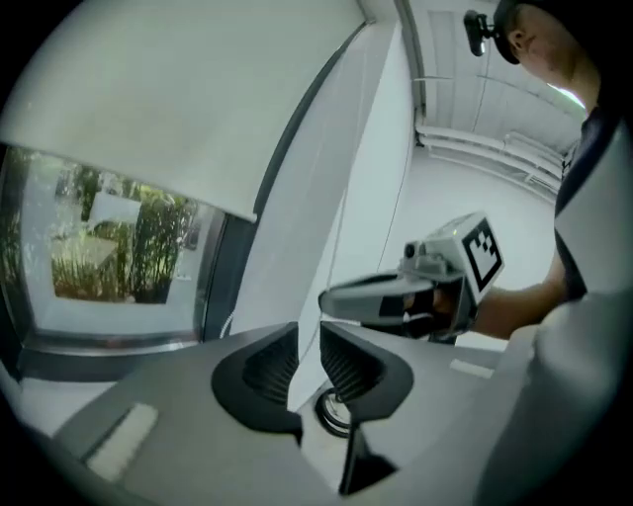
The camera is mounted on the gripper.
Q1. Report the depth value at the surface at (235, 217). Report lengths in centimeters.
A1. approx. 42.4 cm

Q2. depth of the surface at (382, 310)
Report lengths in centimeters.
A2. approx. 11.6 cm

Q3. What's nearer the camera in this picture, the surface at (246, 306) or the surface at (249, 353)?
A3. the surface at (249, 353)

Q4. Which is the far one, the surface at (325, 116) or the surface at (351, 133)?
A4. the surface at (325, 116)

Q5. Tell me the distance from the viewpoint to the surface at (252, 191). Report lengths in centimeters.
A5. approx. 37.2 cm

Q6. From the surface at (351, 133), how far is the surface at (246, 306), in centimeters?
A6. approx. 53.8 cm

